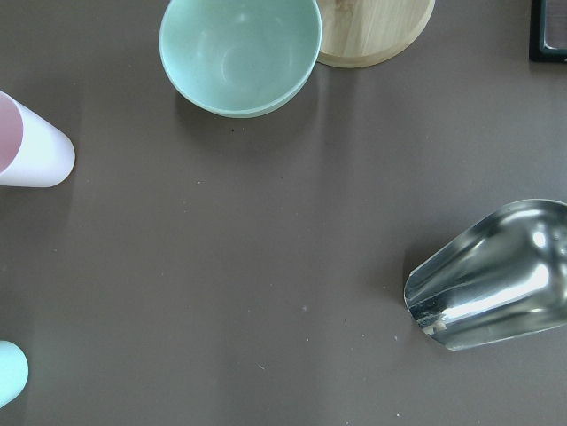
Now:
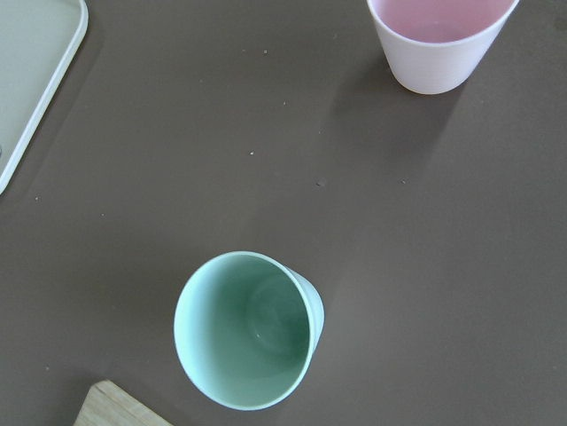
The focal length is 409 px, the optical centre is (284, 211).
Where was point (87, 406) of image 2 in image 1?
out of view
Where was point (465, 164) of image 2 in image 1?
[88, 226]
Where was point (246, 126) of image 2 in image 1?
out of view
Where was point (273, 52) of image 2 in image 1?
out of view
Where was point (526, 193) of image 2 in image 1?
[126, 233]
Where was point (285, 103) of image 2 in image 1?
out of view
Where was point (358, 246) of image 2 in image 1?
[37, 304]
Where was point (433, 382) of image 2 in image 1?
[106, 376]
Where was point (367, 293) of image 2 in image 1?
[51, 334]
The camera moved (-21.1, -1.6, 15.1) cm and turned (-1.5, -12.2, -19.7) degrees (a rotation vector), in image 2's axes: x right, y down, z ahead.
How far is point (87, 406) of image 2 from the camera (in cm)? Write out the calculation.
Same point in image 1: out of view, so can't triangulate
Estimated depth ~ 30.6 cm
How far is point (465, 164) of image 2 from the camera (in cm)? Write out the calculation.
Same point in image 1: (88, 226)
Lens distortion: small
With the camera's turn undone = (88, 226) rotated by (1.5, 12.2, 19.7) degrees = (192, 167)
Parallax in x = 192 - 465 = -273 px
Pixels from centre = 192 - 284 = -92 px
Depth = (focal length * move right - pixels from centre * move ahead) / parallax = (409 * (-21.1) - (-92) * 15.1) / (-273) = (-8629.9 - (-1389.2)) / (-273) = -7240.7 / (-273) = 26.5 cm
